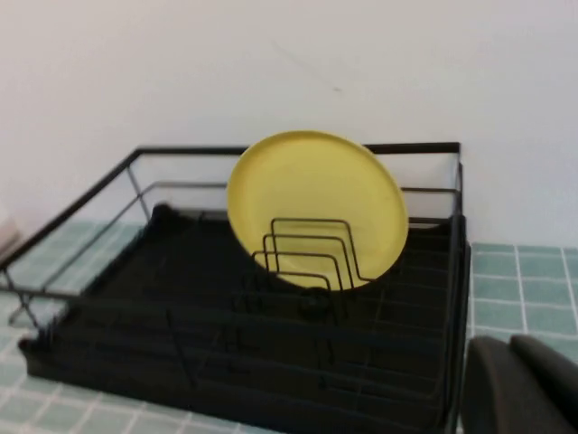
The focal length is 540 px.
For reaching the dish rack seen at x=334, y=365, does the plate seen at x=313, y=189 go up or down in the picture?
down
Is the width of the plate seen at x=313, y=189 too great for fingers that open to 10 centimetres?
yes
